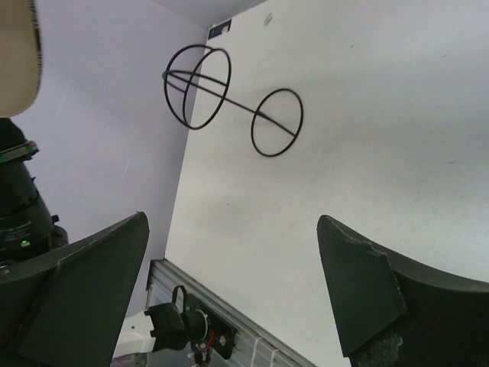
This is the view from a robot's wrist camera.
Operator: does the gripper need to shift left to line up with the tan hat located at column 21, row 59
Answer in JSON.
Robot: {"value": true}
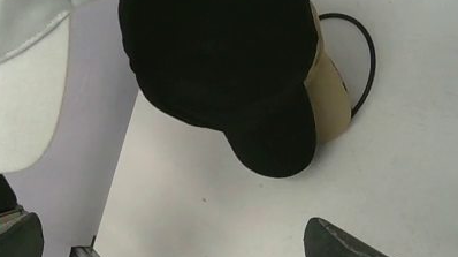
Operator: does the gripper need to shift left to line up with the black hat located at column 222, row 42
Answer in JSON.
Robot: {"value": false}
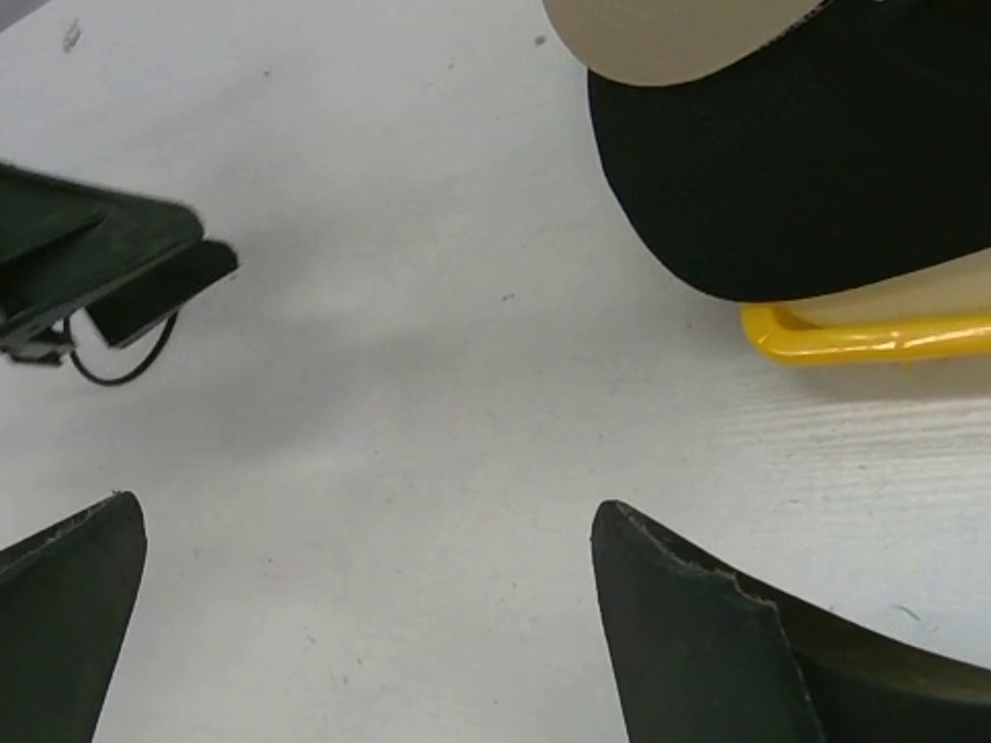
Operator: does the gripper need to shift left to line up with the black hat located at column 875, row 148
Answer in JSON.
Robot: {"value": false}
